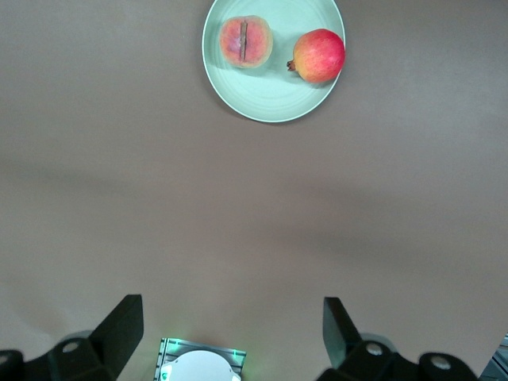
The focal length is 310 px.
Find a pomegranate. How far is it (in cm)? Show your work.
Pixel: (320, 51)
Edge pixels: (295, 44), (341, 67)
Apparent span = √((341 - 295)² + (67 - 44)²) = 51 px
Real span ≈ 7.7 cm
Depth = focal length · real span / apparent span = 310 · 7.7 / 51 = 46.8 cm
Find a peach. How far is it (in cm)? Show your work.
Pixel: (246, 40)
Edge pixels: (220, 44), (272, 39)
Apparent span = √((272 - 220)² + (44 - 39)²) = 52 px
Real span ≈ 7.7 cm
Depth = focal length · real span / apparent span = 310 · 7.7 / 52 = 45.9 cm
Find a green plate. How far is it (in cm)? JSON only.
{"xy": [267, 93], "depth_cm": 52.3}
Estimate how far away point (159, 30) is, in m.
0.49
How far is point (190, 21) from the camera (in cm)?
49.0
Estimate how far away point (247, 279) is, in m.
0.64
